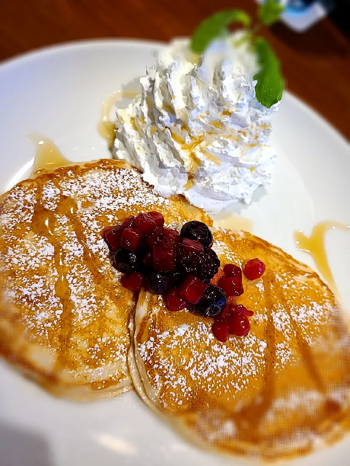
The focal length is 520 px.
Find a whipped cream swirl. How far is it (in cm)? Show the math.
Location: (199, 127)
Endpoints: (186, 41), (211, 210)
Apparent span = sqrt((211 - 186)^2 + (210 - 41)^2) = 171 px
True span ≈ 7.4 cm
Distance = focal length * true span / apparent span = 520 * 7.4 / 171 = 22.5 cm
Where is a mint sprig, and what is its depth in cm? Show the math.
Location: (261, 45)
Endpoints: (221, 11), (283, 88)
Apparent span = sqrt((283 - 221)^2 + (88 - 11)^2) = 99 px
True span ≈ 3.9 cm
Distance = focal length * true span / apparent span = 520 * 3.9 / 99 = 20.5 cm
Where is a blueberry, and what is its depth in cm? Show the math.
Location: (211, 302)
Endpoints: (202, 315), (221, 288)
Apparent span = sqrt((221 - 202)^2 + (315 - 288)^2) = 33 px
True span ≈ 1.3 cm
Distance = focal length * true span / apparent span = 520 * 1.3 / 33 = 20.5 cm
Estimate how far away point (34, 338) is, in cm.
19.5
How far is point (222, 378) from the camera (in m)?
0.205
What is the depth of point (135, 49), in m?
0.274
